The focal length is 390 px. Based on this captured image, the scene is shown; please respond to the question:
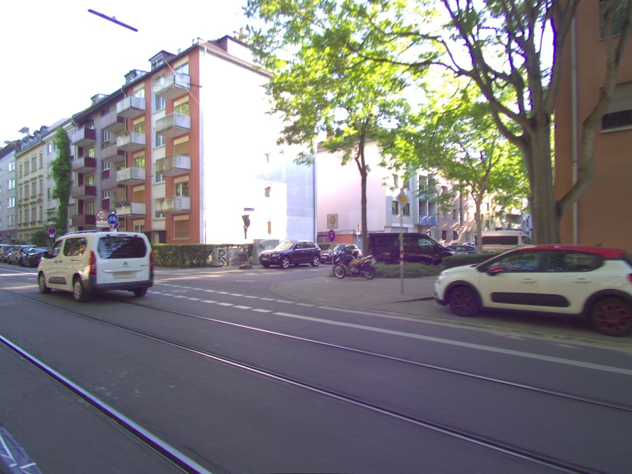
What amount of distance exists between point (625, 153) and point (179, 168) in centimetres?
2371

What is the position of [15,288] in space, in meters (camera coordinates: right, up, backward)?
(-10.62, -1.79, -13.72)

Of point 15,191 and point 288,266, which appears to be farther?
point 15,191

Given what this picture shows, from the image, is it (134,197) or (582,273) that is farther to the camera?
(134,197)

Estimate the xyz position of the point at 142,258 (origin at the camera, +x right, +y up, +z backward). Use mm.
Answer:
(-4428, -531, -9982)

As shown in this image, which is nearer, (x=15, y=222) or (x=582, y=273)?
(x=582, y=273)

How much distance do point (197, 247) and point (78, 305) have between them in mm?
13555

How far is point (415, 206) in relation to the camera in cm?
4399

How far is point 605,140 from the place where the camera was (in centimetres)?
1229

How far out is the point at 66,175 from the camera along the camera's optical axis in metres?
43.1

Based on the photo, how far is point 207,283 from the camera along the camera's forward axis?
51.4ft

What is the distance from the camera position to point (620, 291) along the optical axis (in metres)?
6.59

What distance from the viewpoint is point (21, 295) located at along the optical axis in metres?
11.9

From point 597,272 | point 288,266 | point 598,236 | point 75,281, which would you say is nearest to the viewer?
point 597,272

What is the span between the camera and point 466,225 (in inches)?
2200

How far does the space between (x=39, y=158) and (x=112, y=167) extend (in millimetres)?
22504

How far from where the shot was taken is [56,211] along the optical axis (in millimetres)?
46168

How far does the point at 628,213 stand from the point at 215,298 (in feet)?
41.6

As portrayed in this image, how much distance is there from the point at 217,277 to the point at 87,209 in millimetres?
30590

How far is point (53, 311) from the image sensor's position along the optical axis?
8771 mm

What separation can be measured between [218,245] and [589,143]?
19.6m

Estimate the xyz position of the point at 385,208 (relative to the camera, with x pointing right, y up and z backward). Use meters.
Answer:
(6.89, 2.75, -39.27)

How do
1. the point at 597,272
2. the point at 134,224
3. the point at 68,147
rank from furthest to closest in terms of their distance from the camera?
the point at 68,147 → the point at 134,224 → the point at 597,272
